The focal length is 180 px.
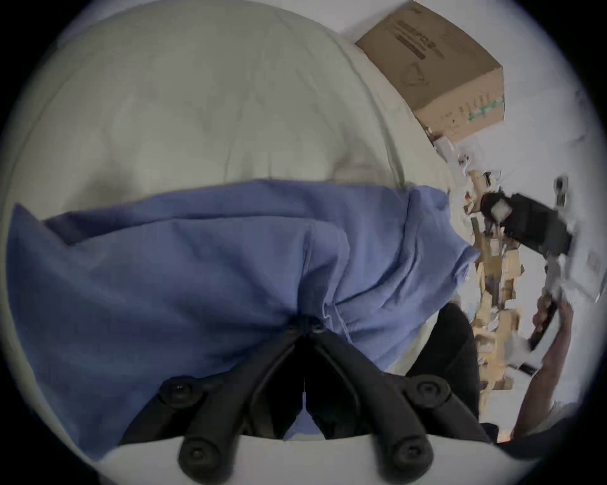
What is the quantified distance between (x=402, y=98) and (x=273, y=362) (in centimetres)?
82.5

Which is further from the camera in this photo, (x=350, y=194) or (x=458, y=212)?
(x=458, y=212)

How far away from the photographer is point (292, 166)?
0.410 ft

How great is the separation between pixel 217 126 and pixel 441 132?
1.03m

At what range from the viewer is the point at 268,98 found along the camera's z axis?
12.3 cm

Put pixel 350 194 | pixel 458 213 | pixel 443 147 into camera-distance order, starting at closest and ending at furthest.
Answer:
1. pixel 350 194
2. pixel 458 213
3. pixel 443 147

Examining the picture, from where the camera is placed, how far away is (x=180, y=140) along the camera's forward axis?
82mm

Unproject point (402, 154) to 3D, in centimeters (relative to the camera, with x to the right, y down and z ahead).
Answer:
(16.6, -14.8, 24.8)

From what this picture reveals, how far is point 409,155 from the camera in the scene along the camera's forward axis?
272mm

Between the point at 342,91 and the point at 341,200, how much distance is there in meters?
0.20

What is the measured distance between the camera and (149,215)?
75mm

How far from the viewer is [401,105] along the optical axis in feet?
1.28

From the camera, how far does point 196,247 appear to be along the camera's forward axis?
0.08 m

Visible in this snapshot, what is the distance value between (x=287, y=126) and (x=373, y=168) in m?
0.11

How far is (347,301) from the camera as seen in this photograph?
132 mm

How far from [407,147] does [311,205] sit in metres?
0.30

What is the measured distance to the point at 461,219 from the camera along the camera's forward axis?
515 mm

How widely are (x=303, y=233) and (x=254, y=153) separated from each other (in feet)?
0.21

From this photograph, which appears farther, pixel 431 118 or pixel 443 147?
pixel 443 147

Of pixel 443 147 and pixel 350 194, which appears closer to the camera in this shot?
pixel 350 194

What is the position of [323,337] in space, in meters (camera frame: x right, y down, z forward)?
(0.010, 0.046, 0.079)

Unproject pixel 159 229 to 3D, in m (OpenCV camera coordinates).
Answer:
(-0.076, -0.007, 0.075)

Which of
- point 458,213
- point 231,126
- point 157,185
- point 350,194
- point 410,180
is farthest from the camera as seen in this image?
point 458,213
